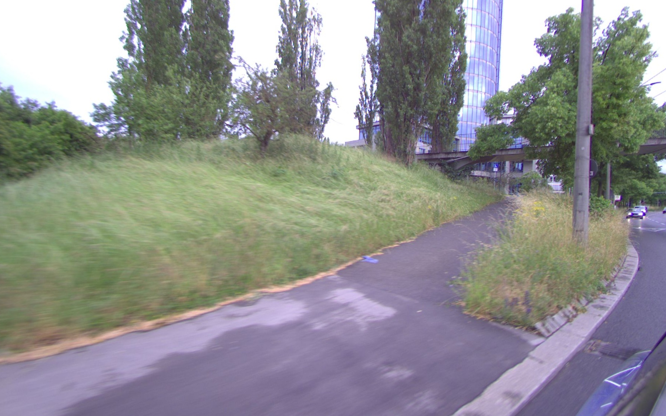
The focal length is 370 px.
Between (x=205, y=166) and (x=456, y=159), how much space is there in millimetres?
20195

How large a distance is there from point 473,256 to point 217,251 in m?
4.47

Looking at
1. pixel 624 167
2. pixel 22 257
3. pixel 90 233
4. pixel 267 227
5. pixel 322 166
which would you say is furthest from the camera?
pixel 624 167

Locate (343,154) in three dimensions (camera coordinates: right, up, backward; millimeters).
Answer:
(472, 2419, -17120)

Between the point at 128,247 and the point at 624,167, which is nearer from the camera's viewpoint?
the point at 128,247

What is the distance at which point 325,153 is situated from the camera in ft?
51.4

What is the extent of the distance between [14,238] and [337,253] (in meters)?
4.83

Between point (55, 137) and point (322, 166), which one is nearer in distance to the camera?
point (322, 166)

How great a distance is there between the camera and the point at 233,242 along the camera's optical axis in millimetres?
4985

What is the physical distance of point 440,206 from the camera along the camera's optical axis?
13.8 meters

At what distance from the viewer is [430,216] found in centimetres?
1243

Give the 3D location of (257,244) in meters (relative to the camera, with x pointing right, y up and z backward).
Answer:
(-1.17, -0.54, -5.67)

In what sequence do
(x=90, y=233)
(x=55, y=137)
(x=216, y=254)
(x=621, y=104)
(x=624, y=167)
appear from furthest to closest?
(x=624, y=167) → (x=621, y=104) → (x=55, y=137) → (x=216, y=254) → (x=90, y=233)

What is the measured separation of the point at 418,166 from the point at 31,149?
64.8 feet

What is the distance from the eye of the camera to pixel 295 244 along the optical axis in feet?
21.1

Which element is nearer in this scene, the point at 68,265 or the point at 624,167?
the point at 68,265

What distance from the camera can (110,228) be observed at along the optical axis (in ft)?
17.1

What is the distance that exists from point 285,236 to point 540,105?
15.2m

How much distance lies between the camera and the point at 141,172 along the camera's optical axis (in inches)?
403

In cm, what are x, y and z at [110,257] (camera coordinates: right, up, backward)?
(-254, -55, -412)

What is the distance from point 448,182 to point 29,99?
21736 mm

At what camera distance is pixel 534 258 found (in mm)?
5457

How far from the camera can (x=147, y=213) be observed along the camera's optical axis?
625 centimetres
